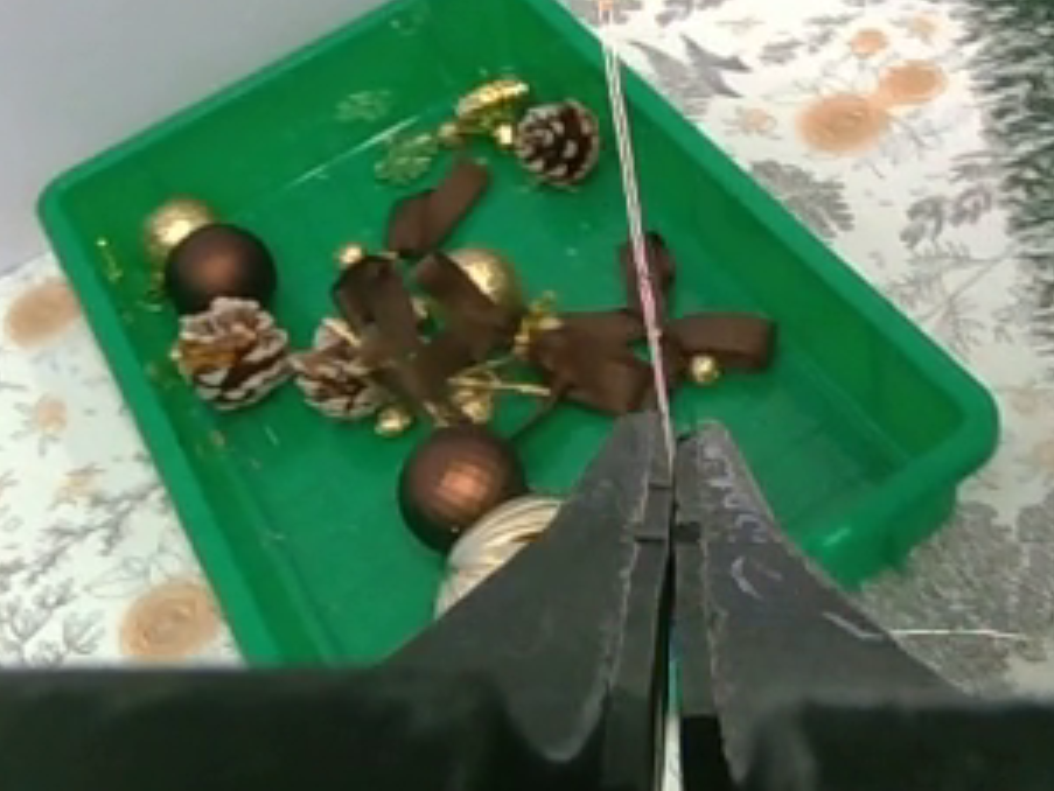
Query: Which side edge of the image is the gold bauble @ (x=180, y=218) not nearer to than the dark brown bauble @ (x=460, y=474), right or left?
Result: Right
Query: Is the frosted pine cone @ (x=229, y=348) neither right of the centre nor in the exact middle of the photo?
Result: Yes
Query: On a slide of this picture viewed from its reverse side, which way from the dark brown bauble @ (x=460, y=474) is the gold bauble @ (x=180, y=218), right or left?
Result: Right
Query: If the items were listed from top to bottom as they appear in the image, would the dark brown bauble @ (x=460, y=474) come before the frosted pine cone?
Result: No
